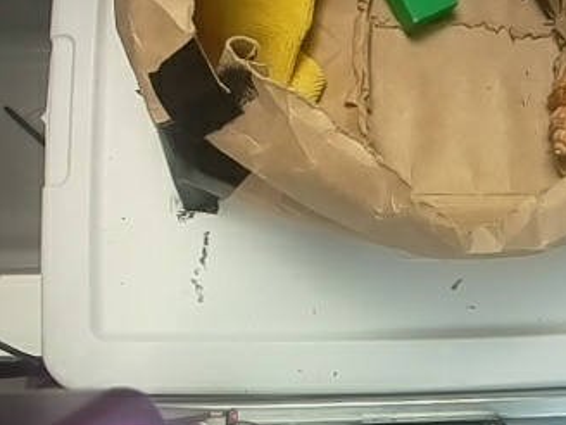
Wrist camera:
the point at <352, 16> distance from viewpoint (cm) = 29.3
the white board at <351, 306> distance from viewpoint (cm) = 27.9
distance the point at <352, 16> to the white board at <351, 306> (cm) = 14.8
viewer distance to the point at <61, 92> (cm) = 31.2
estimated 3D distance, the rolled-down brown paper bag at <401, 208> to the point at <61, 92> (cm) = 22.3
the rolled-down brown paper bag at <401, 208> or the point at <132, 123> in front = rolled-down brown paper bag at <401, 208>
